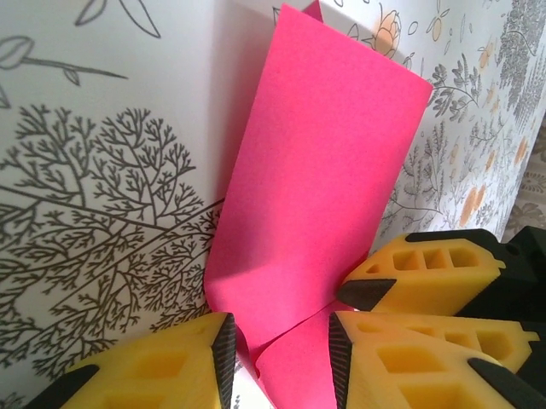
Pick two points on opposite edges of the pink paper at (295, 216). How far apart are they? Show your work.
Physical size ≈ 10.2 cm
Endpoints: (248, 347), (358, 43)
Size in pixels = sqrt((358 - 248)^2 + (347 - 43)^2) = 323 px
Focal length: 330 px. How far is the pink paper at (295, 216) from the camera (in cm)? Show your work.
Distance = focal length * physical size / size in pixels = 330 * 10.2 / 323 = 10.4 cm
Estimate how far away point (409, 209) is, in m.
0.19
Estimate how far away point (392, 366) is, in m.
0.07
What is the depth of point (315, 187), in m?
0.11
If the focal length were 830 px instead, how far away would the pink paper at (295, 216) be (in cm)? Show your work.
Distance = focal length * physical size / size in pixels = 830 * 10.2 / 323 = 26.2 cm
